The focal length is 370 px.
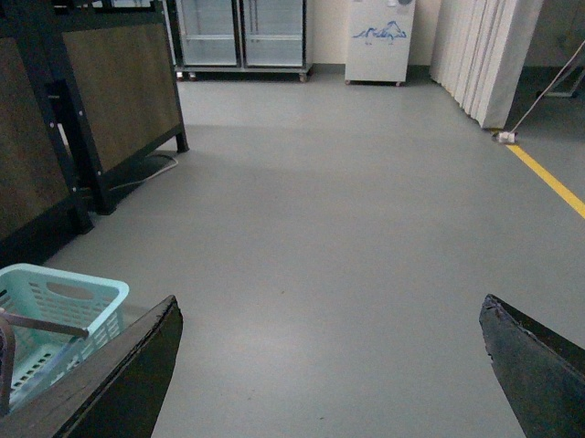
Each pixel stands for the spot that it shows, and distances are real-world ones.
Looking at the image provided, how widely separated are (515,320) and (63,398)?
0.315 feet

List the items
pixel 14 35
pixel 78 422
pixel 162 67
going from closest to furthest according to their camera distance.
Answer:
1. pixel 78 422
2. pixel 14 35
3. pixel 162 67

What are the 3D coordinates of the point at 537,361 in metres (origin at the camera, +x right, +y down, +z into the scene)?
(0.052, 0.030, 0.077)

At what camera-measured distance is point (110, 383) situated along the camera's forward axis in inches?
2.75

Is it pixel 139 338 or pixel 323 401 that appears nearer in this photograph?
pixel 139 338

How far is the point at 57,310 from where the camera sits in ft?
2.526

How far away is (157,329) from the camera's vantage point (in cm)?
8.5

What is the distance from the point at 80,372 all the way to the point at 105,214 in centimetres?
139.6

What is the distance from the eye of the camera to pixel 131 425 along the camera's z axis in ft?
0.253

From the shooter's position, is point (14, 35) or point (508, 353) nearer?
point (508, 353)

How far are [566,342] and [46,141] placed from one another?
1238 mm

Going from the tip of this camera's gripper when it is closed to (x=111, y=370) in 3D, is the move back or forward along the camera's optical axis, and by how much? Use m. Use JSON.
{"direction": "back", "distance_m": 0.029}

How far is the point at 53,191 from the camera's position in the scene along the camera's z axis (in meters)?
1.060

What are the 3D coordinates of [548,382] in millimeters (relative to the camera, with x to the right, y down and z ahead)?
(53, 33, 75)

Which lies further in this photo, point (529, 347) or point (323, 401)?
point (323, 401)

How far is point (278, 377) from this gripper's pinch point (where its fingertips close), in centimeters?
70.4

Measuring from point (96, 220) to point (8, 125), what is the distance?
0.444 meters

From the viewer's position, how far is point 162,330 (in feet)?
0.287

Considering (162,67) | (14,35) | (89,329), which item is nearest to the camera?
(89,329)

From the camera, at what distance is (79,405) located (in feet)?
0.208

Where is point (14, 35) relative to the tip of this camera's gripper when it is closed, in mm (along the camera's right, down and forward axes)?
(-705, -494, 803)

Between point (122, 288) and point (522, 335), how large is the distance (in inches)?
28.75

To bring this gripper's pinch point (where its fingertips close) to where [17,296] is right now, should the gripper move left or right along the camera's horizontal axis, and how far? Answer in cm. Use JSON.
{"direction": "left", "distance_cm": 58.3}

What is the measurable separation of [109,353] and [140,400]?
13mm

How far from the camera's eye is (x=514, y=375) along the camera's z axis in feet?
0.280

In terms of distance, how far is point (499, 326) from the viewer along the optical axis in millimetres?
90

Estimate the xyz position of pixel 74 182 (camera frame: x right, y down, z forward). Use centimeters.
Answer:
(-68.8, -13.0, 113.6)
